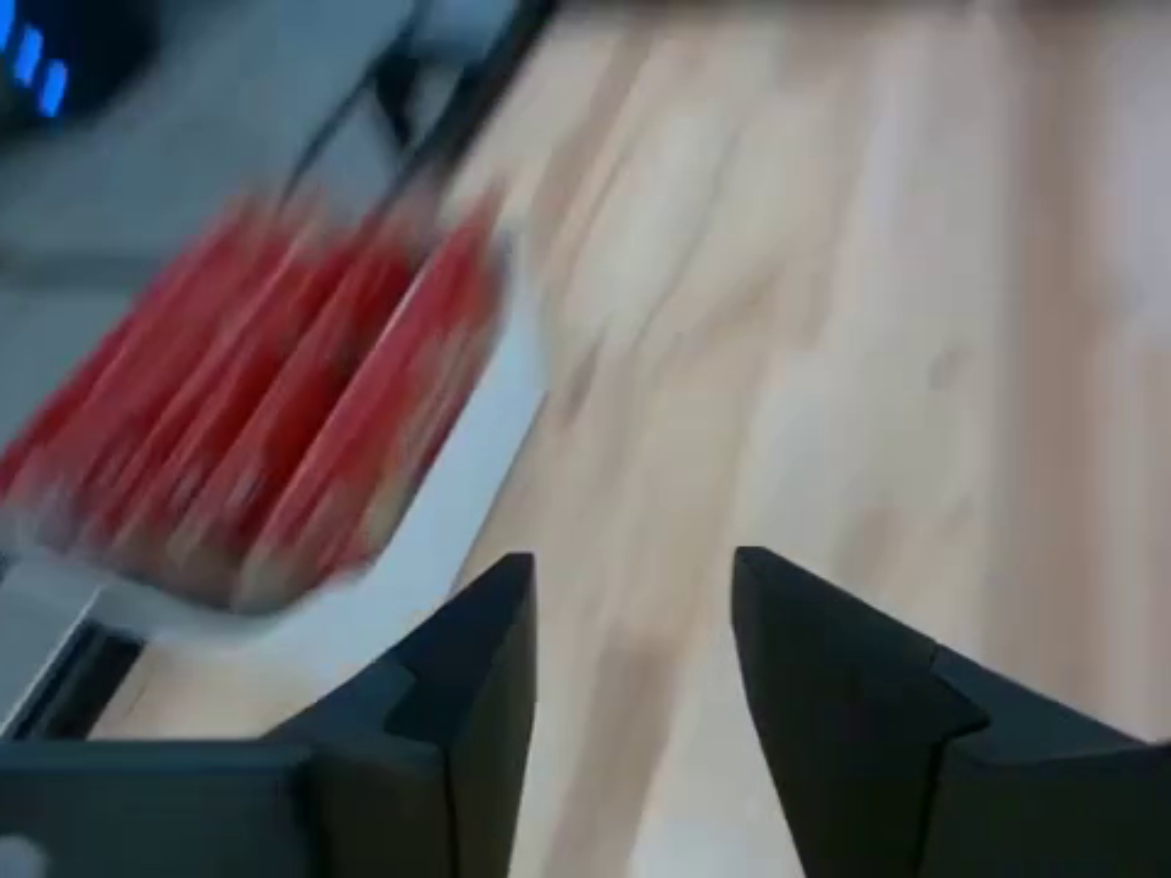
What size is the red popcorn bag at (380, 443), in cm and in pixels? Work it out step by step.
True size ≈ 14.8 cm
Opposite edges: (275, 609), (495, 263)
Size in the image = √((495 − 275)² + (609 − 263)²) = 410 px
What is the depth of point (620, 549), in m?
0.31
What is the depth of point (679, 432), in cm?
34.3
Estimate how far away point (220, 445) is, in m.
0.25
